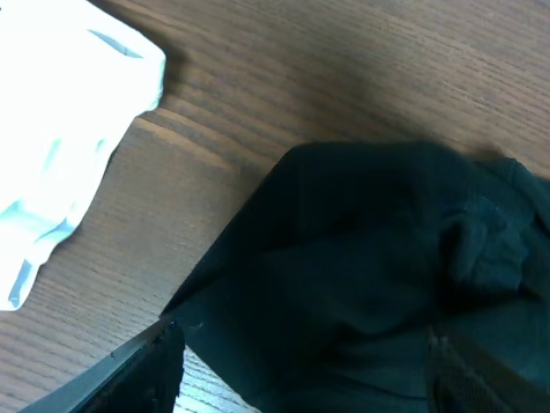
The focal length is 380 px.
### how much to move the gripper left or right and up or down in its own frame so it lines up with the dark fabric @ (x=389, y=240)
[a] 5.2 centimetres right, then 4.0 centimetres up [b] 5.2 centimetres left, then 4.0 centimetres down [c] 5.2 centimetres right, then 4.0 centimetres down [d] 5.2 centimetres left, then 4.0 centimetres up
[c] 5.2 centimetres right, then 4.0 centimetres down

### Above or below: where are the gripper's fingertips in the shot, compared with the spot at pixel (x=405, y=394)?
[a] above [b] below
[a] above

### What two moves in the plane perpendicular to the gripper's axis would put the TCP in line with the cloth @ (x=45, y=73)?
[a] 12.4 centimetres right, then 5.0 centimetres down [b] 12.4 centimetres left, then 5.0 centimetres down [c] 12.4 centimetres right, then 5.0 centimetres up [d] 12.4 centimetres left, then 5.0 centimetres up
[d] 12.4 centimetres left, then 5.0 centimetres up

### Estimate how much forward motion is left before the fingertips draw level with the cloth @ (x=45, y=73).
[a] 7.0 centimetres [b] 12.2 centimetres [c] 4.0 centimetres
[b] 12.2 centimetres

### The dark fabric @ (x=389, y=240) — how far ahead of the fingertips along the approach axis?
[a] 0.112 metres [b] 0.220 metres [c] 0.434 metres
[a] 0.112 metres

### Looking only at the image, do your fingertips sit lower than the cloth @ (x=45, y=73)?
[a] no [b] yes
[b] yes

